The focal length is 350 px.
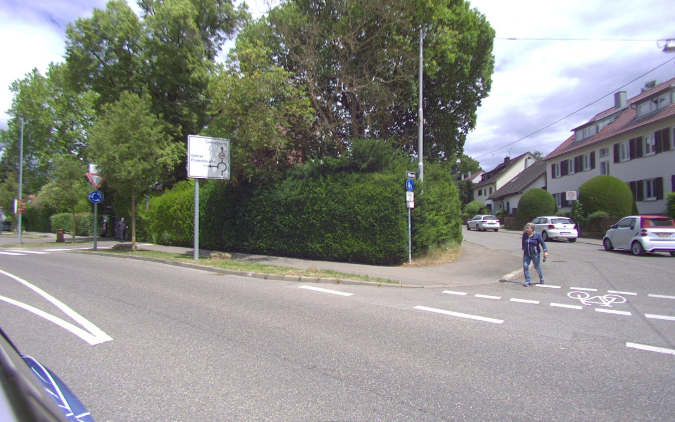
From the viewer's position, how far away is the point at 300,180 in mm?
14629

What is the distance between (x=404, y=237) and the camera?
37.6 feet

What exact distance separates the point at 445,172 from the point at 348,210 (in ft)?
17.6

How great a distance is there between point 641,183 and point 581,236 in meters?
6.39

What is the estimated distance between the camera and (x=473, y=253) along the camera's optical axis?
1372 centimetres

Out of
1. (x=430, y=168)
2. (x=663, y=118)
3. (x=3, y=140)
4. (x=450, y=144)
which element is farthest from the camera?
(x=3, y=140)

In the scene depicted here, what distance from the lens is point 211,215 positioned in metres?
18.6

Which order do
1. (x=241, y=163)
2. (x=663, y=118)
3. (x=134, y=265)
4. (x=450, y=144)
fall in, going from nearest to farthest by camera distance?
(x=134, y=265)
(x=241, y=163)
(x=450, y=144)
(x=663, y=118)

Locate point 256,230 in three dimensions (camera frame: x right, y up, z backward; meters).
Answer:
(-3.44, -0.90, -15.91)

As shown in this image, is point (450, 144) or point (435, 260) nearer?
point (435, 260)

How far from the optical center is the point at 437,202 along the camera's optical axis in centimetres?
1351

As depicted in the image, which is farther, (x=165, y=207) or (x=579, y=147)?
(x=579, y=147)

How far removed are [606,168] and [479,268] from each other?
2402 centimetres

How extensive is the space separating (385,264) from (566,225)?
14.1 metres

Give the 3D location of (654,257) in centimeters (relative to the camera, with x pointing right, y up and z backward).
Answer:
(1141, -166, -1241)

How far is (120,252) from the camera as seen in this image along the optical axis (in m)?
16.1

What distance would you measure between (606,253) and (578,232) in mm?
7023

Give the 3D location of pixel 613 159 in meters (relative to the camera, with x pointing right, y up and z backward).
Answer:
(20.83, 3.61, -26.01)

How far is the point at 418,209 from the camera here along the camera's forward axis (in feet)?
38.6

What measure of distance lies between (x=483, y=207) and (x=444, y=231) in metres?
42.2

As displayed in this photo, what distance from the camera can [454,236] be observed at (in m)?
14.6

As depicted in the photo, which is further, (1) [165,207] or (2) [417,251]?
(1) [165,207]

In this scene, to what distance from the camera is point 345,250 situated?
12.6 metres
